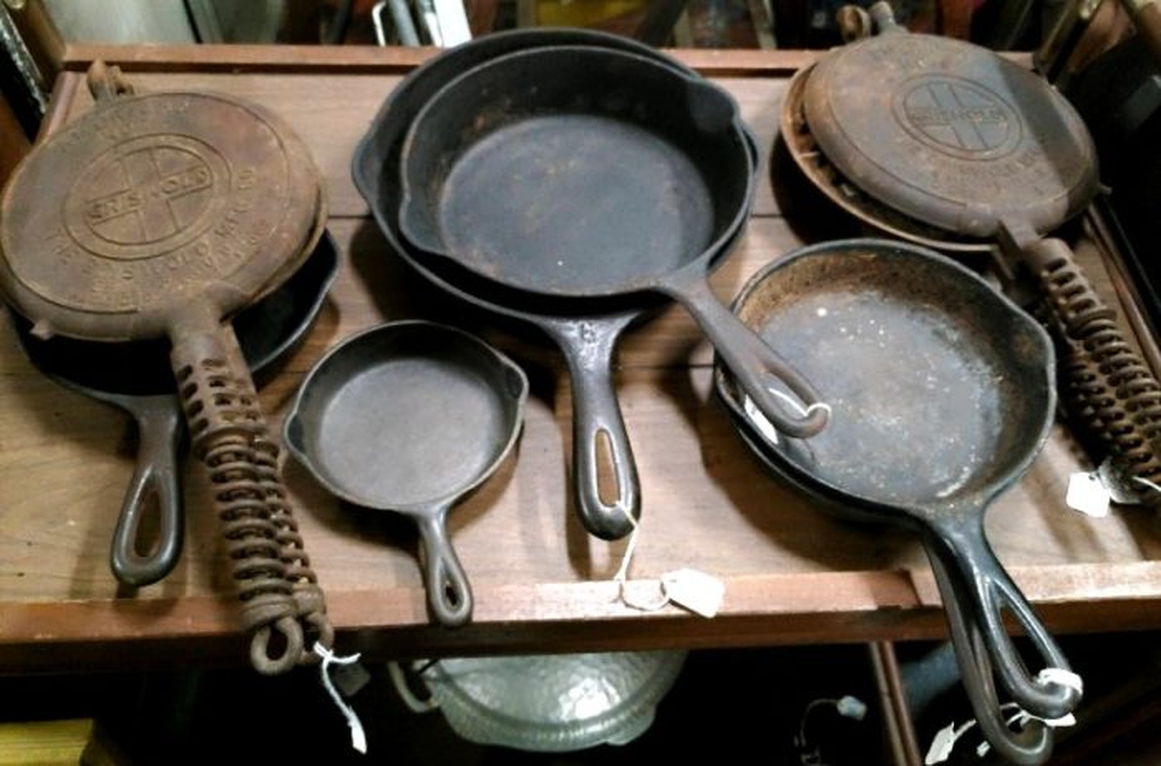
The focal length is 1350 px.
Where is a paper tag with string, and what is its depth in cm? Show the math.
Position in the image: (337, 698)
Opposite edges: (317, 642), (364, 753)
Apparent span = sqrt((364 - 317)^2 + (753 - 642)^2) = 121 px
Actual span: about 6.5 cm
Depth = focal length * actual span / apparent span = 1350 * 6.5 / 121 = 72.5 cm
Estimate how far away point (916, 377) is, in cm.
82.5
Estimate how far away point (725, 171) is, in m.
0.874
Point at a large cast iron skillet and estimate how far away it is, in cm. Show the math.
Position in the image: (541, 314)
Opposite edges: (432, 60), (631, 528)
Apparent span = sqrt((631 - 432)^2 + (528 - 60)^2) = 509 px
Actual span: about 29.5 cm
Depth = focal length * actual span / apparent span = 1350 * 29.5 / 509 = 78.2 cm
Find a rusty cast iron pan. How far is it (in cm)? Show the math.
Position in the image: (916, 413)
Opposite edges: (830, 244), (1068, 708)
Apparent span = sqrt((1068 - 830)^2 + (708 - 244)^2) = 521 px
Actual span: about 31.5 cm
Depth = focal length * actual span / apparent span = 1350 * 31.5 / 521 = 81.6 cm
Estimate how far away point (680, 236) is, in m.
0.865
